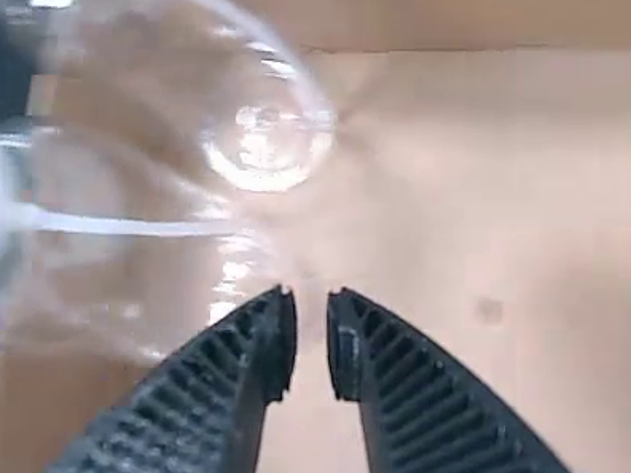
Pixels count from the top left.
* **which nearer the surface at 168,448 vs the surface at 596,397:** The surface at 168,448
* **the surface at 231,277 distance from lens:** 7.9 inches
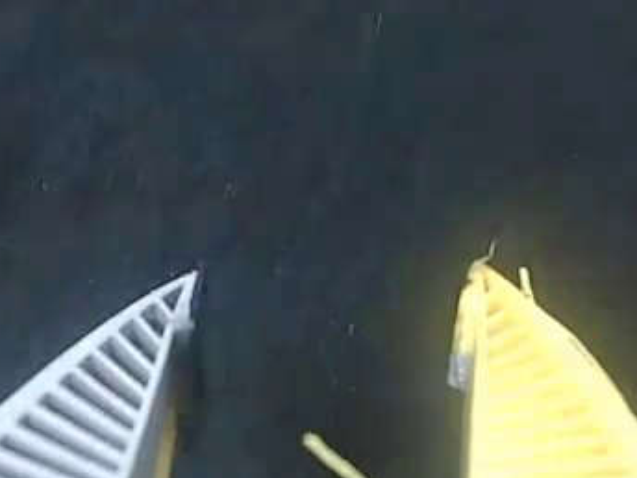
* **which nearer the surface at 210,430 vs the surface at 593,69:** The surface at 210,430
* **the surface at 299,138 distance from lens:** 8.0 inches
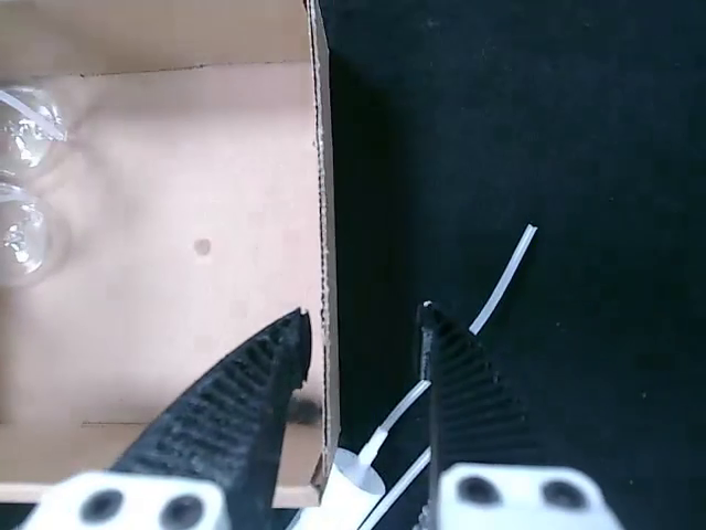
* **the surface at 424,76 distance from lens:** 7.4 inches
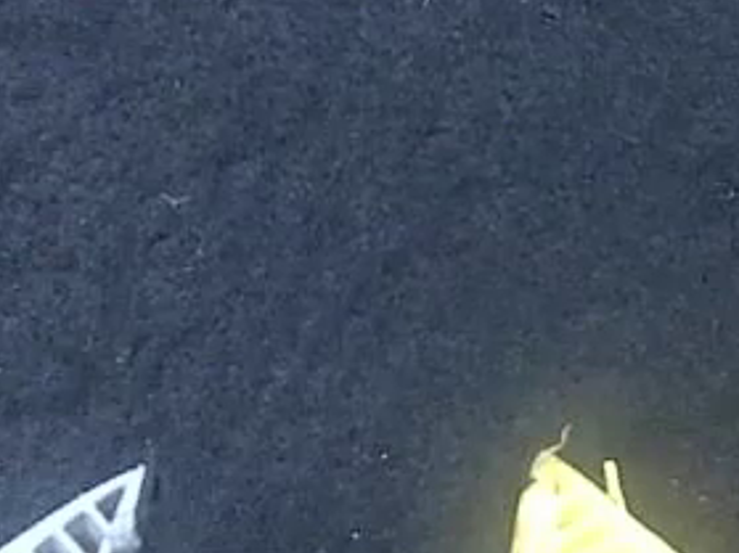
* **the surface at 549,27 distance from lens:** 8.6 inches
